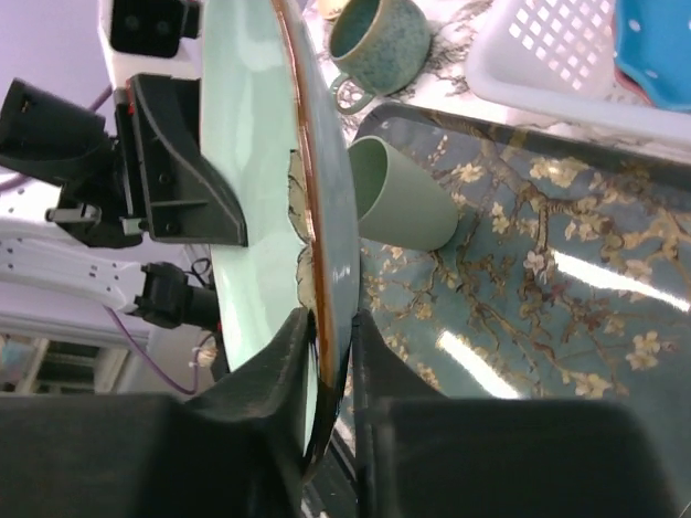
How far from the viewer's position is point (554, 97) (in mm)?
239

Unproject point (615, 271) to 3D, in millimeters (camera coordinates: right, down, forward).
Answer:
(178, 8, 282)

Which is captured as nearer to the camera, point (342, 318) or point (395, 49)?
point (342, 318)

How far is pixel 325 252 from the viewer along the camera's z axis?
10.1 cm

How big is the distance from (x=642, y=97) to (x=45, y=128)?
1.257 ft

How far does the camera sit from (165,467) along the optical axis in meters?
0.04

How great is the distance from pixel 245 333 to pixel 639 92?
287mm

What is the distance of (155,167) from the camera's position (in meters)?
0.26

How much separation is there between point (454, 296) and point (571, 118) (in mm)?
180

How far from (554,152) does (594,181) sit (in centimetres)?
4.2

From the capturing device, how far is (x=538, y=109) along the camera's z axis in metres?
0.25

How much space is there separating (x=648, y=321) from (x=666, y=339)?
0.045 ft

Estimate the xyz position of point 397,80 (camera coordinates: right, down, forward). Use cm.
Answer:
(5.9, -20.3, 49.0)

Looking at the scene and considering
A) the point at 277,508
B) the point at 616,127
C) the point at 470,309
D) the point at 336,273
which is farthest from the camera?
the point at 470,309

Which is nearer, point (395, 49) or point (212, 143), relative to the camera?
point (212, 143)

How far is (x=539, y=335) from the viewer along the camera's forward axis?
0.31 metres

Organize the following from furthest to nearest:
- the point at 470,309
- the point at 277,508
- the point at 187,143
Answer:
the point at 470,309, the point at 187,143, the point at 277,508

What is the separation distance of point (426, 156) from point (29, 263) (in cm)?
48.1

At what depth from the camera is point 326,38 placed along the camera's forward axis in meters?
0.71

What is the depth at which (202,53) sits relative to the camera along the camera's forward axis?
0.20 metres

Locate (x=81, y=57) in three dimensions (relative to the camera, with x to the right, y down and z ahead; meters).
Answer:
(-0.438, -0.333, 0.715)

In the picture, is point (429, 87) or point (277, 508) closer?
point (277, 508)

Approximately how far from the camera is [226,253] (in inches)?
9.72
